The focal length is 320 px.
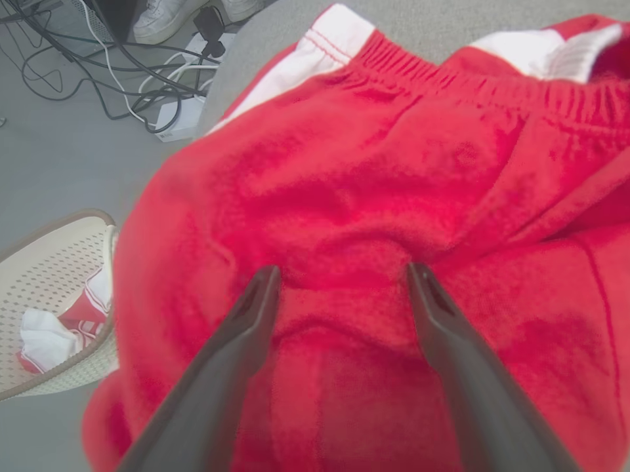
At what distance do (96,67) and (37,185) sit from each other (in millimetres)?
360

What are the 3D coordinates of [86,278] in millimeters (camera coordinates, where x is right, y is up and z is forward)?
(-388, -72, 589)

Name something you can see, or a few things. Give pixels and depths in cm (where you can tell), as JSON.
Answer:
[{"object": "garment", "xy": [388, 164]}, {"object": "cream perforated basket", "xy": [28, 309], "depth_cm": 58.4}]

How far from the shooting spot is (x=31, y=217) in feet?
2.614

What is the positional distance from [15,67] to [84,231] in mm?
979

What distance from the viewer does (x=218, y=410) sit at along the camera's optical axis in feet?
0.216

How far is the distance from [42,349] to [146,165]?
0.388m

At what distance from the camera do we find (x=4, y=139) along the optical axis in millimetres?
949

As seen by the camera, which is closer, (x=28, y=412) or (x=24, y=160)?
(x=28, y=412)

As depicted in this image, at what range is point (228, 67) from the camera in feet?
0.745

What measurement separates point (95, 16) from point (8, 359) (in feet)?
2.567

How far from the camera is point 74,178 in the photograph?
795 mm

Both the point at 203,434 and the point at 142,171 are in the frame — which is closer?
the point at 203,434

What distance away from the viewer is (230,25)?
2.867 feet

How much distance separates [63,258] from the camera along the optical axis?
1.874ft

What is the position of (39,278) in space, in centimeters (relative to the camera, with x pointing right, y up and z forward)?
(-46.4, -7.1, 58.3)

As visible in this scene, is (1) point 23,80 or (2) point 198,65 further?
(1) point 23,80

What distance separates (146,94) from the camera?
0.813 metres
